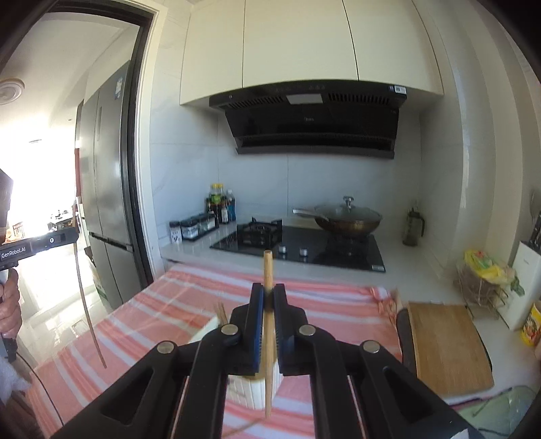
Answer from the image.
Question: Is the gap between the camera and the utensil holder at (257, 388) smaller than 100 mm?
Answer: no

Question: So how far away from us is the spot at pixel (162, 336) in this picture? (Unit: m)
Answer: I'd estimate 0.469 m.

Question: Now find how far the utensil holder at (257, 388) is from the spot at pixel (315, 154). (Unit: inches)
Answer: Close to 44.2 in.

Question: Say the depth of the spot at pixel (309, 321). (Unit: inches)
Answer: The spot at pixel (309, 321) sits about 21.5 in away.

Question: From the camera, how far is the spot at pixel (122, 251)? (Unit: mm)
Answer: The depth is 1008 mm.

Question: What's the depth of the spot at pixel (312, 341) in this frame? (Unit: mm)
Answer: Estimated at 66 mm.

